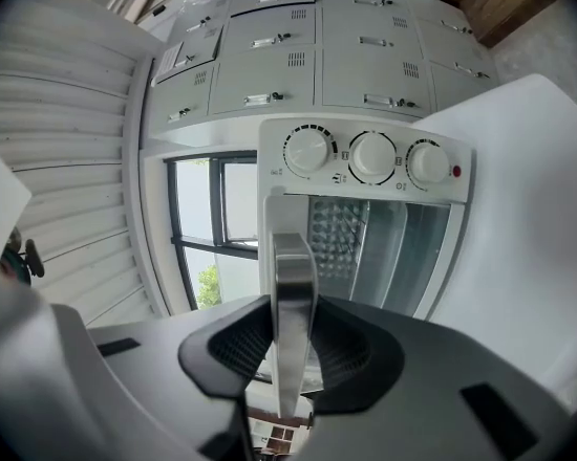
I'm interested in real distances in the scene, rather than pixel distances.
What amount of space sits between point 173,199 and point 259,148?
1.98 meters

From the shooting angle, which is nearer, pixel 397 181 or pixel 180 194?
pixel 397 181

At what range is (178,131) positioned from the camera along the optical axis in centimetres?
62.2

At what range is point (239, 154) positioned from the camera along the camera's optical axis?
1246 mm

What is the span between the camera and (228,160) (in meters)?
1.33

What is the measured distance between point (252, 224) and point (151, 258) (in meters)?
1.29

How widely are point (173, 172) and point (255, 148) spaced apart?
1117 millimetres

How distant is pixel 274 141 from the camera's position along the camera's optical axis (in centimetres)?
14.3

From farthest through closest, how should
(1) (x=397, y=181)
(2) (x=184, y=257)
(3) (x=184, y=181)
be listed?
(2) (x=184, y=257), (3) (x=184, y=181), (1) (x=397, y=181)

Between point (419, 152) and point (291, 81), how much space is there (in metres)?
0.58

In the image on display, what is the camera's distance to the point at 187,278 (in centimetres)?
191.3

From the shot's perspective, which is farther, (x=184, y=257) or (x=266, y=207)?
(x=184, y=257)

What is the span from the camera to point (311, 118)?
0.438 ft

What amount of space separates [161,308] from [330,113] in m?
2.58

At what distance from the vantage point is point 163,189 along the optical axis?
149.6cm

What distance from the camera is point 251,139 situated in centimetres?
88.3

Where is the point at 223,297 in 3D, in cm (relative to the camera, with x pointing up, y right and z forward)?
(-86.0, -82.3, 189.0)

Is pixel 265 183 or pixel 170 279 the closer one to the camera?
pixel 265 183

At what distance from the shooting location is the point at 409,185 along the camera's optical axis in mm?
134

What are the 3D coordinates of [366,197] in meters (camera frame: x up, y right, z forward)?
(0.033, 0.079, 0.148)

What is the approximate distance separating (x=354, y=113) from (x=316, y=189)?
50.3 cm

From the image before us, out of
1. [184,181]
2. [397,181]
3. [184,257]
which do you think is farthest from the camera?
[184,257]

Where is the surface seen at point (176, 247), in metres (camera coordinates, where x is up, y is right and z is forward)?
(-0.236, -1.418, 1.784)
